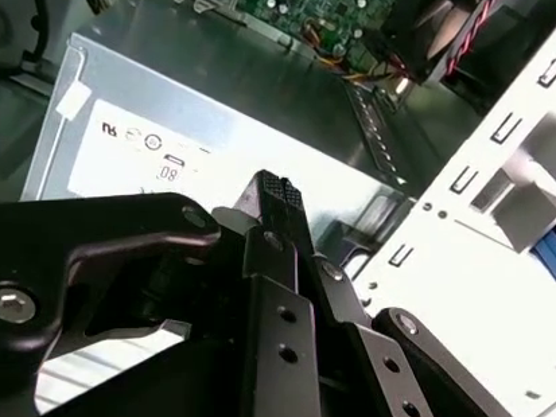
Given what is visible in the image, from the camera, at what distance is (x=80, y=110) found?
19.7cm

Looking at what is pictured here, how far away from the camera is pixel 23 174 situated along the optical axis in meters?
0.26

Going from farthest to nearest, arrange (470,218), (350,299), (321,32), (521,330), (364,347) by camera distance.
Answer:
(521,330) → (470,218) → (321,32) → (350,299) → (364,347)

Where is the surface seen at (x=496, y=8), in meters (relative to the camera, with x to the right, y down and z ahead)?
(0.070, -0.064, 0.181)

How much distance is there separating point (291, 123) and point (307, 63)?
11.3cm

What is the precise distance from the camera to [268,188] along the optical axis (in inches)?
6.16

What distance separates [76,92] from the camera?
0.634 ft

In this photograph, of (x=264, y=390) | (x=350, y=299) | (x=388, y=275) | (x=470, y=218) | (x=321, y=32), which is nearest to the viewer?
(x=264, y=390)

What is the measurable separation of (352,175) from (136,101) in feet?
0.28

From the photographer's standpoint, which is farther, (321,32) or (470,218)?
(470,218)

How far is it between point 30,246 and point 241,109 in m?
0.13

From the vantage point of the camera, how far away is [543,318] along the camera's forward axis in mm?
459

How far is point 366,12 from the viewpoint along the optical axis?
1.034ft

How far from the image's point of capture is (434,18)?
247mm

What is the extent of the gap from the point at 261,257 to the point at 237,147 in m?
0.10

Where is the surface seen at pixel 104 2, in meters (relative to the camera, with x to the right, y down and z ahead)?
(-0.097, -0.115, 0.297)

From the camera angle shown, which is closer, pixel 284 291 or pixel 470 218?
pixel 284 291

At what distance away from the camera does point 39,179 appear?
21.0 centimetres

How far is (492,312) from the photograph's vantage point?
17.93 inches

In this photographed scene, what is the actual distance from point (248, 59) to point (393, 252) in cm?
11.9

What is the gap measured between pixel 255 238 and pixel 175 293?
0.02 m

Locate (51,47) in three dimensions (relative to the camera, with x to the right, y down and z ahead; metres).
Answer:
(-0.142, -0.101, 0.330)

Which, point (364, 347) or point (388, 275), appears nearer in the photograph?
point (364, 347)
